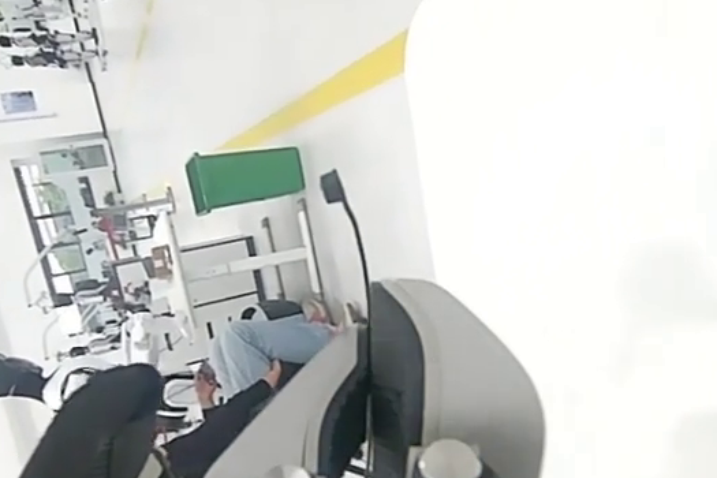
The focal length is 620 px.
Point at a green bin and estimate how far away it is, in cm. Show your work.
Pixel: (231, 178)
Opposite edges: (190, 186), (301, 162)
Apparent span = sqrt((301 - 190)^2 + (186 - 162)^2) = 114 px
Physical span: about 46.5 cm
Depth = focal length * physical span / apparent span = 620 * 46.5 / 114 = 252.9 cm
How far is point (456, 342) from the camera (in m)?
0.106
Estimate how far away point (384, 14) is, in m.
1.759
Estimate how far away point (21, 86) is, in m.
5.686
